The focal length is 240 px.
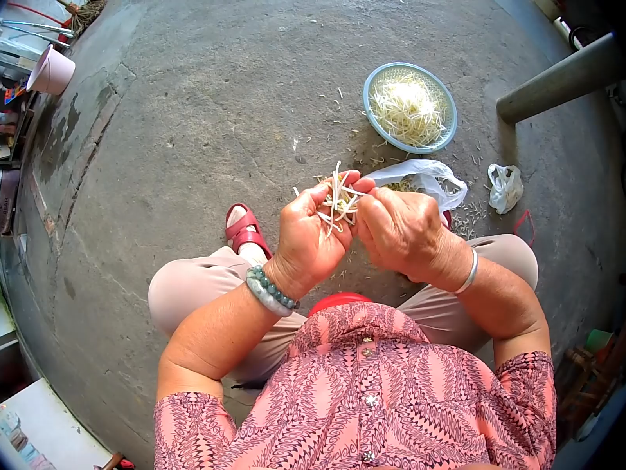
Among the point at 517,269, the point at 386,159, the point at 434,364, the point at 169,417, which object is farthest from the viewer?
the point at 386,159

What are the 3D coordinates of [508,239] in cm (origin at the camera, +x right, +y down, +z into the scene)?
(32.4, 0.9, 30.0)

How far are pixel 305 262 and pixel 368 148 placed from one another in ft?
1.802

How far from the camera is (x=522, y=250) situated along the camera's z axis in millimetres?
283

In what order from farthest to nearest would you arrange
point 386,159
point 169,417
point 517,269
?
point 386,159, point 517,269, point 169,417

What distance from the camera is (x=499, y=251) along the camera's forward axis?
29.4cm

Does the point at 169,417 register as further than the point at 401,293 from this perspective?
No

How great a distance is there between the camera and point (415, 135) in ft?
1.938

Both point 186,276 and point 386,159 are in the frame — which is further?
point 386,159

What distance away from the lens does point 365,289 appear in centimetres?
71.7

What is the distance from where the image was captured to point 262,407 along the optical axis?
0.602 ft

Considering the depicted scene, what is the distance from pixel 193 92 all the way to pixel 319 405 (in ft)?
3.137

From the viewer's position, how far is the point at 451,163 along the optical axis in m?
0.681

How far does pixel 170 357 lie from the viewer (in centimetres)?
21.9

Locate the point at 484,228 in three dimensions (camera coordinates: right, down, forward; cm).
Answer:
(61.3, -2.1, 70.0)

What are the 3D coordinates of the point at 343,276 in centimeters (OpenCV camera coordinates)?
(9.1, 12.5, 71.4)

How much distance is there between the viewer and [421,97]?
1.741 ft

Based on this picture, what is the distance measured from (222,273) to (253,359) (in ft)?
0.476

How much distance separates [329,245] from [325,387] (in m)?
0.157

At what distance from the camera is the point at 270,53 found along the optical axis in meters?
0.662

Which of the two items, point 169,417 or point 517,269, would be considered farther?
point 517,269

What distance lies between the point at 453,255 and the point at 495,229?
0.702 meters

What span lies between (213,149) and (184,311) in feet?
1.974
